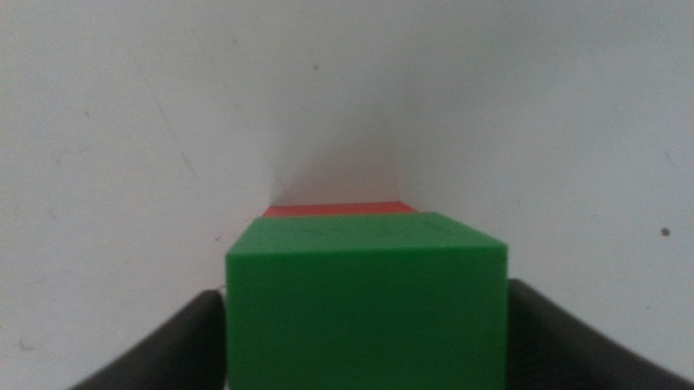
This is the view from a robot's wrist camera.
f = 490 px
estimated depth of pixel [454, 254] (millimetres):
91
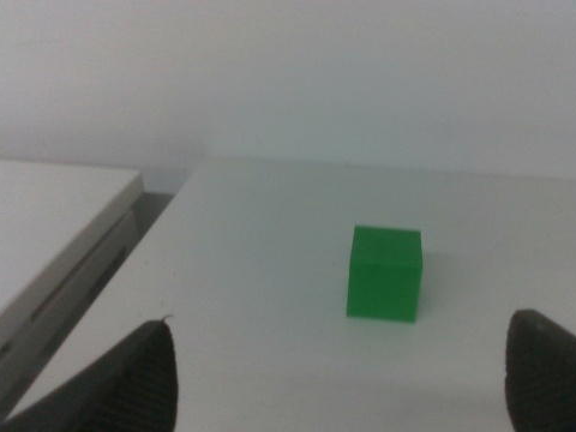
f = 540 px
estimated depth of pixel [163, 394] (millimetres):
111
